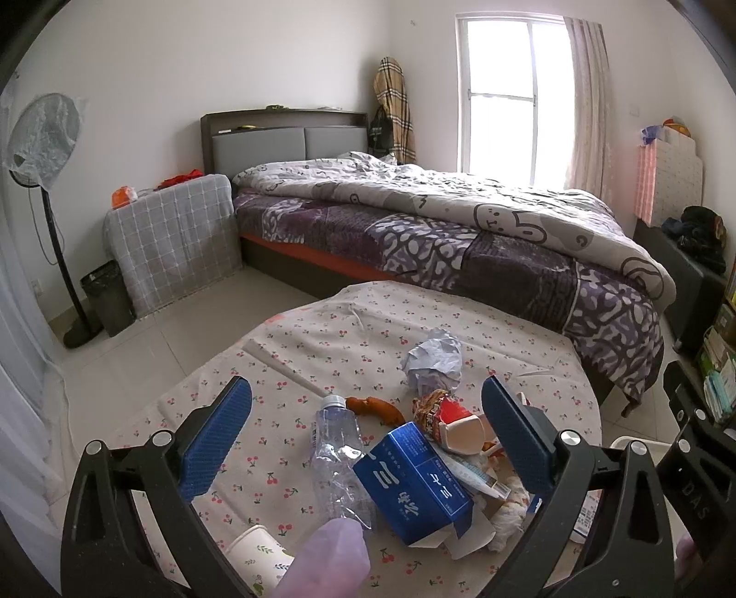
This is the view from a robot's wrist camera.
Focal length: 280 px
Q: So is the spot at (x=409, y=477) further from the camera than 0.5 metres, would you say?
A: No
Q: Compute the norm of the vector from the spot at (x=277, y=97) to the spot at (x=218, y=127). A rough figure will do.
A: 0.6 metres
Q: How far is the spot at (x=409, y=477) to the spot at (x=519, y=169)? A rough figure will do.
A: 2.7 metres
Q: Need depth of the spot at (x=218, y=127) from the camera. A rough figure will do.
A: 1.3 metres
